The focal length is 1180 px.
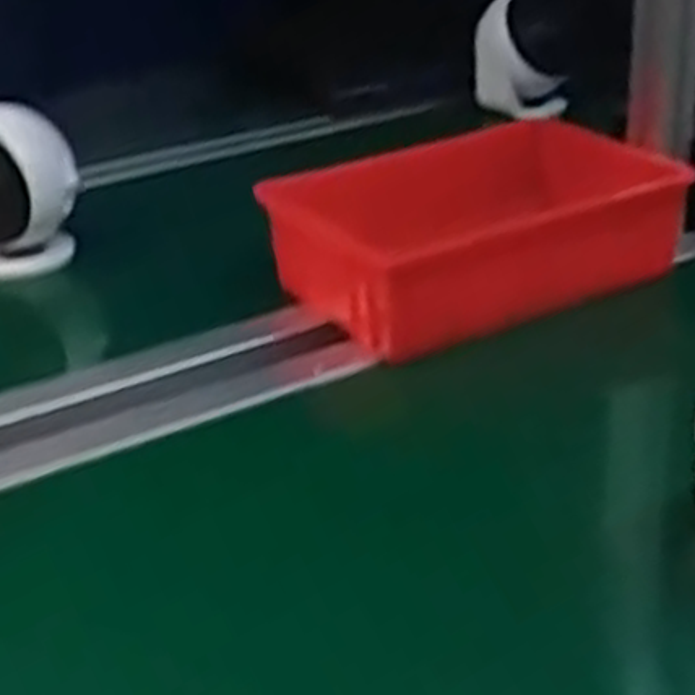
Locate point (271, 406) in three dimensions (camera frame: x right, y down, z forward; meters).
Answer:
(-0.050, 0.041, 0.800)

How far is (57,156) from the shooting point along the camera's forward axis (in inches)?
40.88

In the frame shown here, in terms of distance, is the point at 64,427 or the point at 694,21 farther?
the point at 694,21

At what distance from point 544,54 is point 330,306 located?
64.42 inches

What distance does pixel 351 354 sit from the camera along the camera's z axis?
2.882 ft

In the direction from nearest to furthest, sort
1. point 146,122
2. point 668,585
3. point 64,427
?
point 64,427, point 668,585, point 146,122

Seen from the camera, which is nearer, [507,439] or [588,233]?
[588,233]

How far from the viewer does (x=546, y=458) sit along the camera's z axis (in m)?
1.180

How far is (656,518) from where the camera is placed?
1138 millimetres

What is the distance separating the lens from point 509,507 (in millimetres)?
1204

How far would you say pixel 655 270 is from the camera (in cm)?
102.4

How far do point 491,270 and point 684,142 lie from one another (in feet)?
0.752

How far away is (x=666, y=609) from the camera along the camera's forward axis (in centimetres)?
114.6

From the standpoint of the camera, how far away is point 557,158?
3.435 feet

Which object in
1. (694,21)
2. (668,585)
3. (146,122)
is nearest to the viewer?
(694,21)

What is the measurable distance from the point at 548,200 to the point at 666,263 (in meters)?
0.126

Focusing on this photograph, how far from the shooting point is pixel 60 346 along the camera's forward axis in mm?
1089

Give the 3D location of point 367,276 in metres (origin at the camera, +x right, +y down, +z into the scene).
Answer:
(0.015, -0.048, 0.833)

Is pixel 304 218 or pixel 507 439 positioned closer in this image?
pixel 304 218

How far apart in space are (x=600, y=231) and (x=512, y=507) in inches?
12.26

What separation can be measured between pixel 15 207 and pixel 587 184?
19.21 inches

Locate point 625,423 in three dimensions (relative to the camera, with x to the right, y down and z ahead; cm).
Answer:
(26.6, 7.2, 111.8)

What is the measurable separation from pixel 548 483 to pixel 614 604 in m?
0.141
